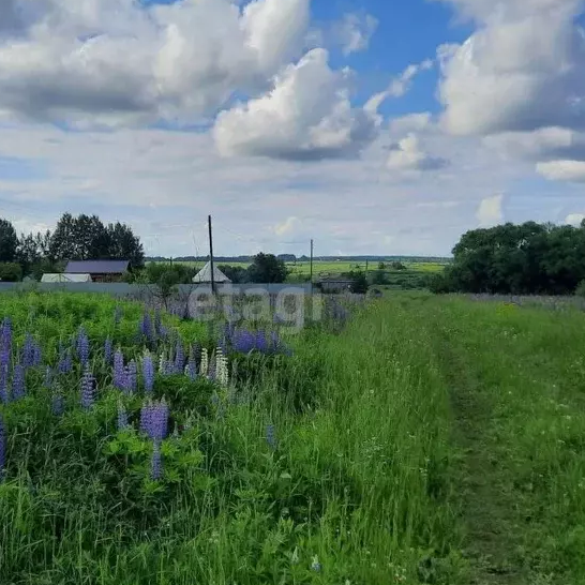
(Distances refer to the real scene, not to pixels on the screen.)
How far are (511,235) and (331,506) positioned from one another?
65647mm

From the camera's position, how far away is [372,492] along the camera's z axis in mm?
5045

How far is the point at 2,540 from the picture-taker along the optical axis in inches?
136

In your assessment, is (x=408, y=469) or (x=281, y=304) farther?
(x=281, y=304)

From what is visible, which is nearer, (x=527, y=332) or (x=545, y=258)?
(x=527, y=332)

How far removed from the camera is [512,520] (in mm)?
5385

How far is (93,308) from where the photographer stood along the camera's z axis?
10926 millimetres

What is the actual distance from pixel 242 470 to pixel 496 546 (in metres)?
1.87

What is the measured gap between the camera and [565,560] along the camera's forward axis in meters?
4.62

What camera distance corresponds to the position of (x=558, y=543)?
4.81 metres

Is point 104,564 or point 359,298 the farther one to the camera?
point 359,298

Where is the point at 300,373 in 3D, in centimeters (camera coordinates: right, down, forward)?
(10, 101, 847)

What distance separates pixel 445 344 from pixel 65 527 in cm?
1293

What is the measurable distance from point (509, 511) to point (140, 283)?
1618 cm

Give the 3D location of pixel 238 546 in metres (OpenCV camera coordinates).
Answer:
(-0.32, 1.49, 3.95)

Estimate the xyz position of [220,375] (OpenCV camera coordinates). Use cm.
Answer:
(-76, 87, 708)

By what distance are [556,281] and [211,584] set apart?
64.3m

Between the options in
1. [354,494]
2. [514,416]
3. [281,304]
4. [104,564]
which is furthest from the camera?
[281,304]

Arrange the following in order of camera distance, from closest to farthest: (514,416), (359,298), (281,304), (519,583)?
(519,583)
(514,416)
(281,304)
(359,298)

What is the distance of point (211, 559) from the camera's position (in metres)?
3.76

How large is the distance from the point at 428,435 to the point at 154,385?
2793mm

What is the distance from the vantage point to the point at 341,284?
33.6m

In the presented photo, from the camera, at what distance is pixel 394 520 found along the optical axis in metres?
4.77
